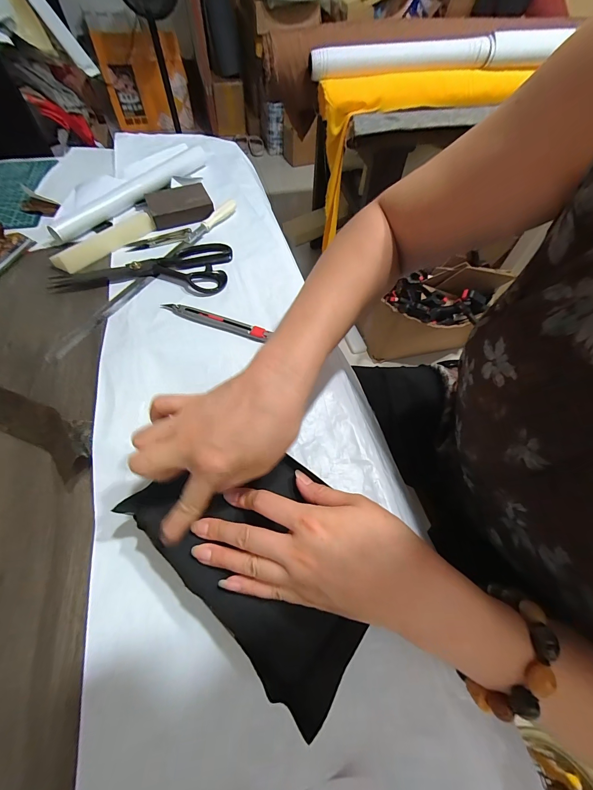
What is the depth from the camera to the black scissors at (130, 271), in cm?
45.7
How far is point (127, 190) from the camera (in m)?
0.531
